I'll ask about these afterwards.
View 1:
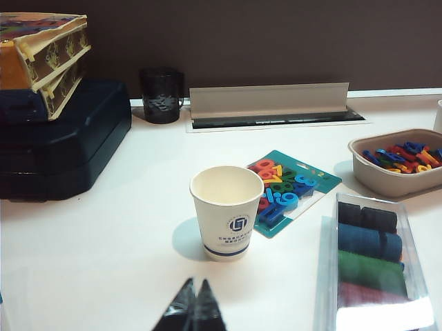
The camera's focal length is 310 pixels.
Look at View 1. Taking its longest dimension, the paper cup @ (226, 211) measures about 9.8 centimeters.
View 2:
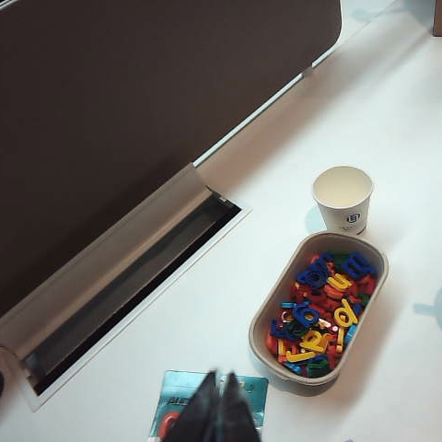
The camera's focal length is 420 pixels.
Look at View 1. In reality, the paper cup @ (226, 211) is 6.3 centimeters wide.
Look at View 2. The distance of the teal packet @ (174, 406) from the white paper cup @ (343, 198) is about 32.2 centimeters.
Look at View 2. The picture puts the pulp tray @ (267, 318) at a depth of 48.8 centimeters.
